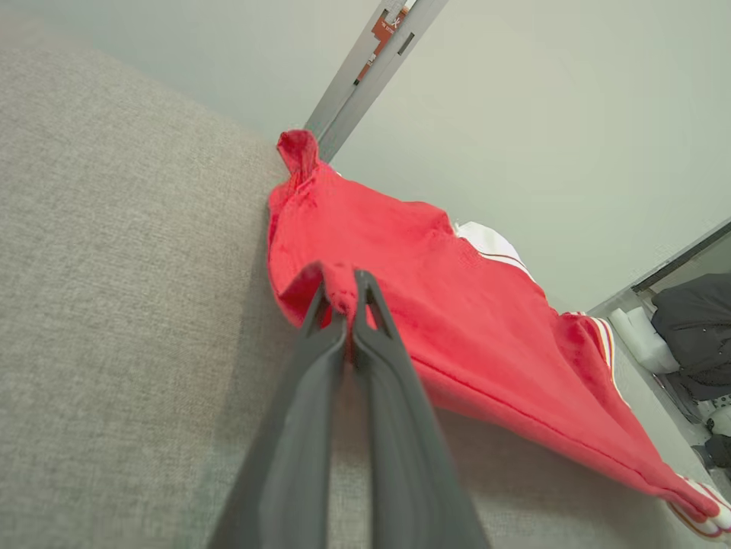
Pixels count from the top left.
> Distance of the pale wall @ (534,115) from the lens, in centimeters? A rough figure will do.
69 cm
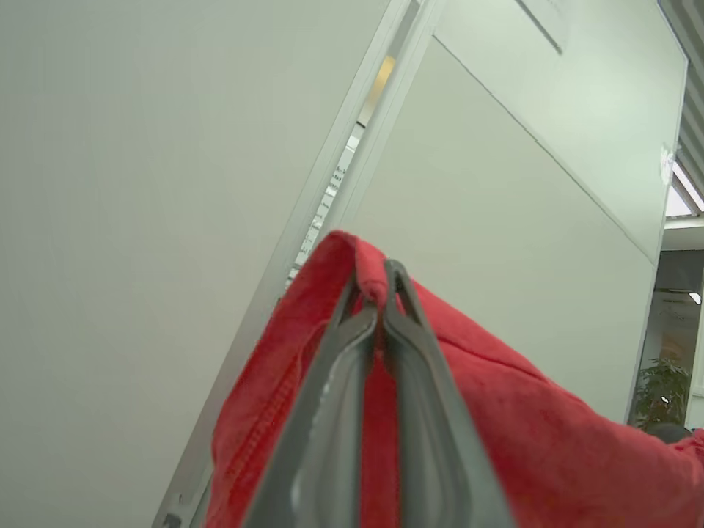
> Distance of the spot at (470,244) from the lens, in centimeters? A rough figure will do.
62 cm
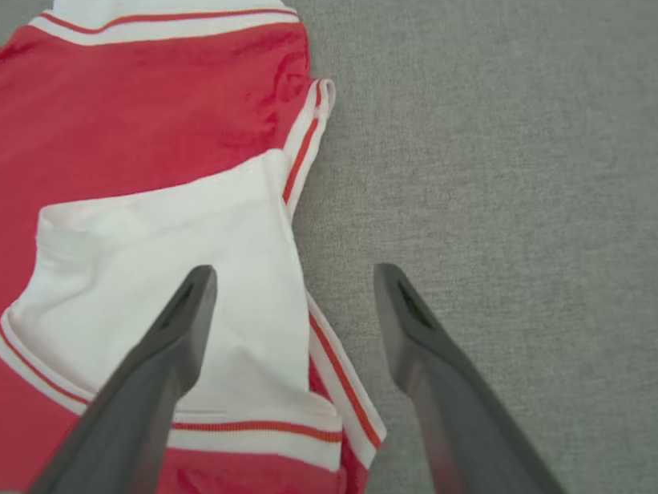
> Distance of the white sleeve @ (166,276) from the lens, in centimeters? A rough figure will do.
16 cm
